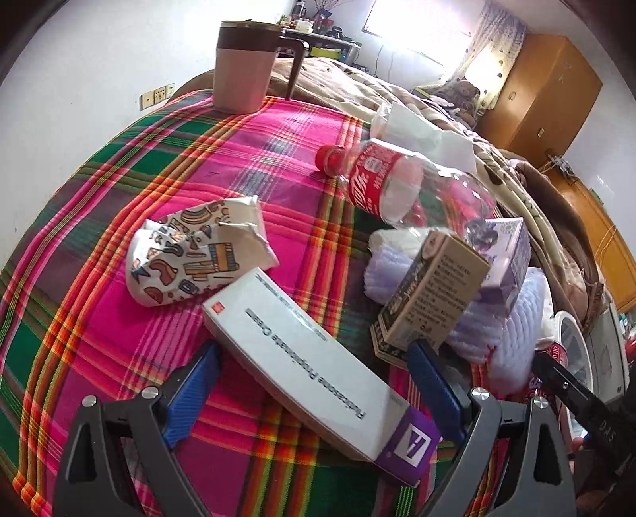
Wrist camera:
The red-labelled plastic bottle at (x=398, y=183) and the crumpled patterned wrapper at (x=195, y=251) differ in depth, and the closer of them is the crumpled patterned wrapper.
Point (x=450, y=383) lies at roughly 3.0 inches from the camera.
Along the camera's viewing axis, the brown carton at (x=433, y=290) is 3.9 inches out.
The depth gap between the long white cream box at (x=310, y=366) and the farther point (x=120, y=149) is 2.7 inches.
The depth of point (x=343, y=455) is 3.8 inches.
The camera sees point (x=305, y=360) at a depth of 3.9 inches.
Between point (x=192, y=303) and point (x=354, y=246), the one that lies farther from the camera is point (x=354, y=246).
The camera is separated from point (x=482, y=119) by 66.4 inches.
